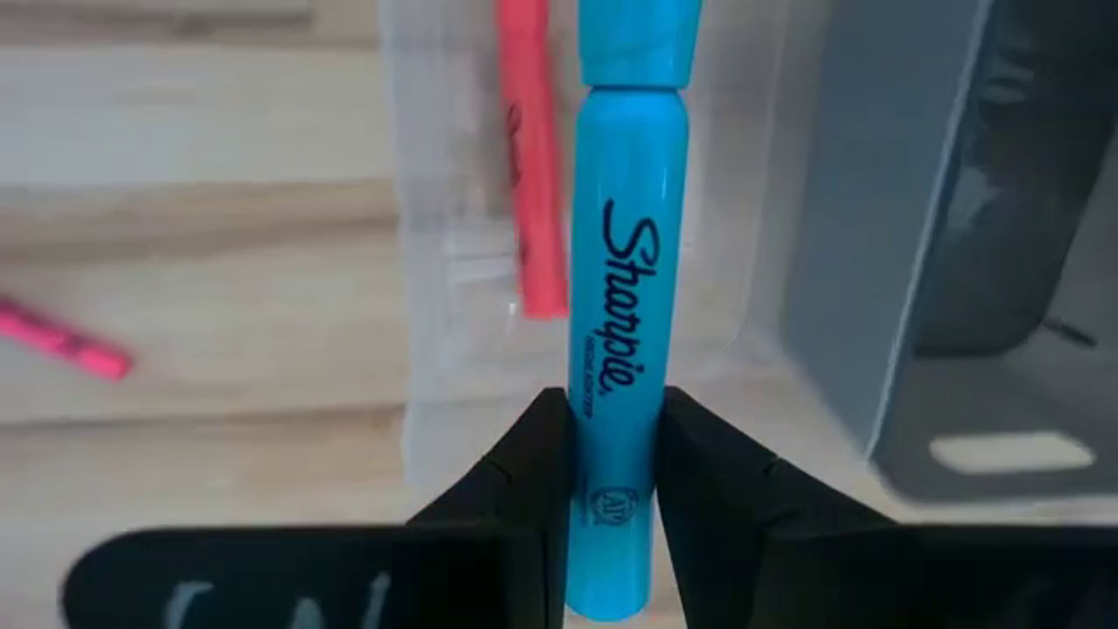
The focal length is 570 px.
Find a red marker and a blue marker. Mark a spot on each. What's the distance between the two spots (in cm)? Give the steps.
Red marker: at (528, 166), depth ≈ 18.7 cm
Blue marker: at (621, 332), depth ≈ 8.0 cm
Offset in the image plane ≈ 5.6 cm
Depth offset = 18.7 − 8.0 = 10.7 cm
Straight-line distance = √(offset in the image plane² + depth offset²) = √(5.6² + 10.7²) = 12.1 cm
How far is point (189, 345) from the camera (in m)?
0.214
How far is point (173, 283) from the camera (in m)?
0.204
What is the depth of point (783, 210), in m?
0.219
